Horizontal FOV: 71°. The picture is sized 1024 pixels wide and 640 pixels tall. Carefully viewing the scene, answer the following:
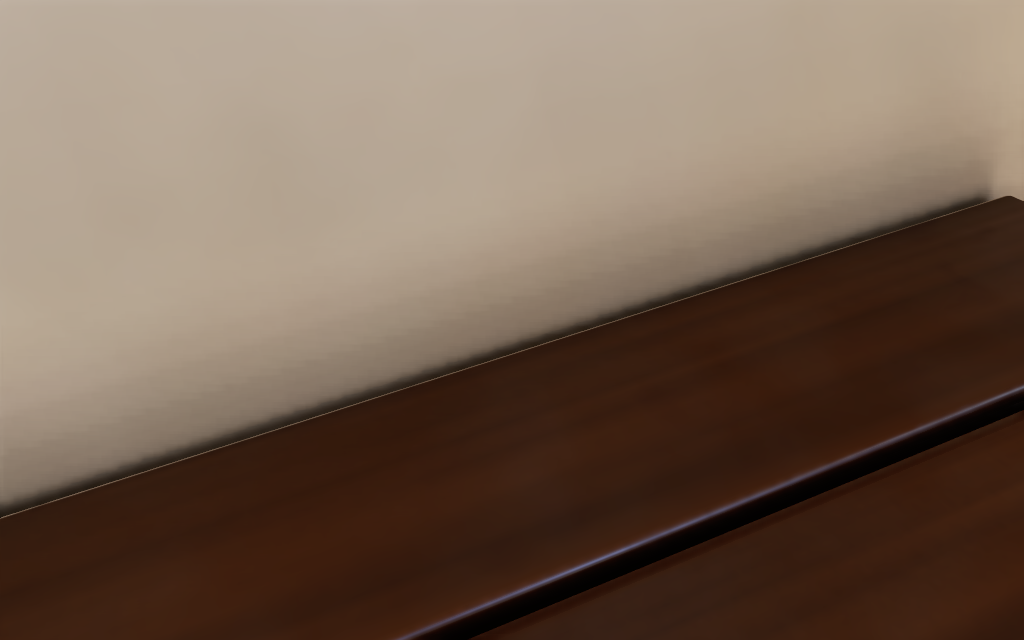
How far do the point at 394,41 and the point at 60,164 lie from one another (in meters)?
0.065

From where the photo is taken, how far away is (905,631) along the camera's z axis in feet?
0.379

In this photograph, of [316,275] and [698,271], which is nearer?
[316,275]

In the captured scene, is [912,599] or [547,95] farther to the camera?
[547,95]

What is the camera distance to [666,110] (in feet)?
0.555

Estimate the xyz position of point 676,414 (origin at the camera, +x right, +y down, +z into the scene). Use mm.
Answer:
(36, 21, 160)

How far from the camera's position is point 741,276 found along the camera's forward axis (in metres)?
0.207

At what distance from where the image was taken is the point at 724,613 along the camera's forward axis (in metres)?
0.121

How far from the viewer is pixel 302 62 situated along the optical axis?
5.33 inches

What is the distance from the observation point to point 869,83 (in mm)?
187

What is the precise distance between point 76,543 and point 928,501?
168 millimetres

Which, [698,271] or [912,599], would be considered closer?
[912,599]

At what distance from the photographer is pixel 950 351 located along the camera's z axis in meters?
0.167

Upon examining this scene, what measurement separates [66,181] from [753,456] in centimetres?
14.2

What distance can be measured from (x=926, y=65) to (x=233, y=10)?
0.171 metres

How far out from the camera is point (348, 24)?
135mm

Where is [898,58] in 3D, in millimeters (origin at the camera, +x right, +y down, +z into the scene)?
(100, -67, 186)

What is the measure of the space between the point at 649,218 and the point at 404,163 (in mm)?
66

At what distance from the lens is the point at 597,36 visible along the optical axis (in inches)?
6.04

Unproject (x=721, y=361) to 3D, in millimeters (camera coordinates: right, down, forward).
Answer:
(50, 10, 173)

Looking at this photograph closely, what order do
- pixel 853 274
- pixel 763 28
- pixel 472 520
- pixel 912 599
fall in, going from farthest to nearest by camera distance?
pixel 853 274 > pixel 763 28 > pixel 472 520 > pixel 912 599

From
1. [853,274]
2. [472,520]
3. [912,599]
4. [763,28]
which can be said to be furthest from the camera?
[853,274]
